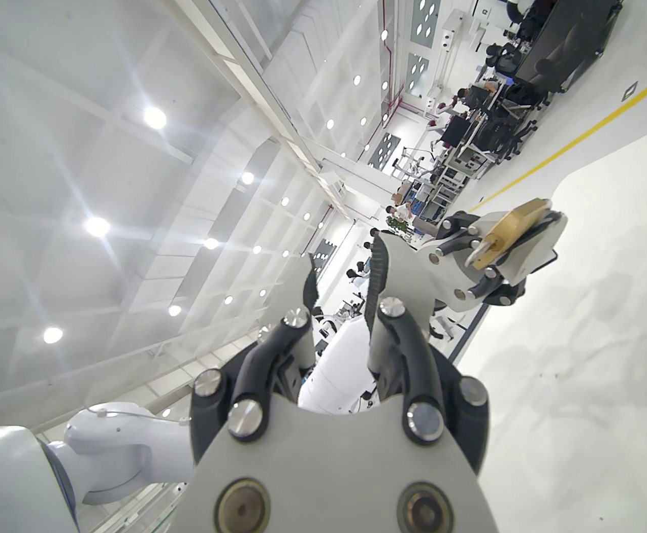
How much further from the lens than the point at 582,108 is the point at 177,304? (Unit: meters) Use a full sentence.
Answer: From the viewpoint, the point at 177,304 is farther than the point at 582,108 by approximately 2.39 meters.
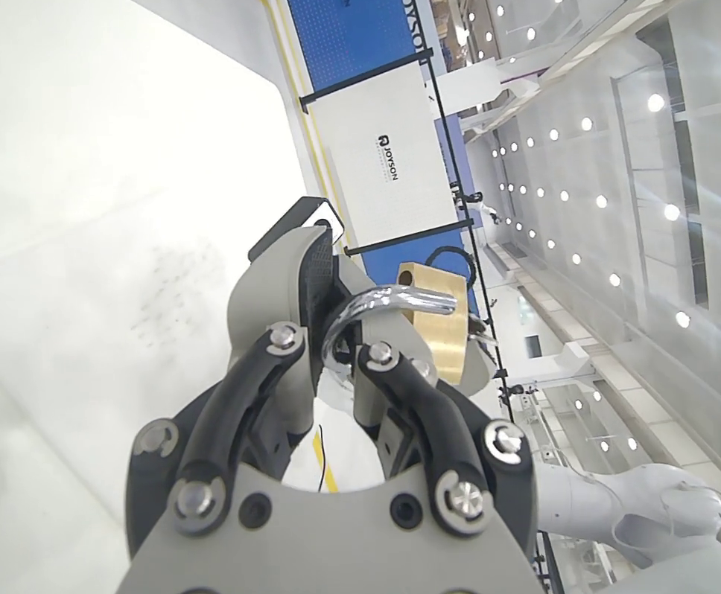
How much further from the lens than the point at 97,403 is the point at 129,196? (Unit: meters) Use a full sentence.
Answer: From the viewpoint, the point at 129,196 is farther than the point at 97,403 by approximately 0.05 meters.
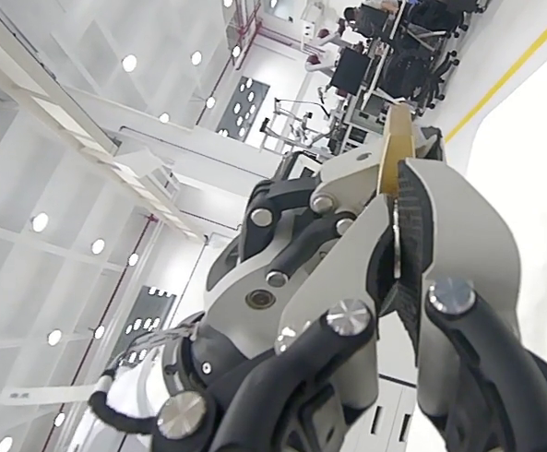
How much further from the lens than the point at 201,443 is the point at 493,87? (Unit: meters) Use a full sentence.
Answer: From the viewpoint, the point at 493,87 is farther than the point at 201,443 by approximately 2.51 meters.
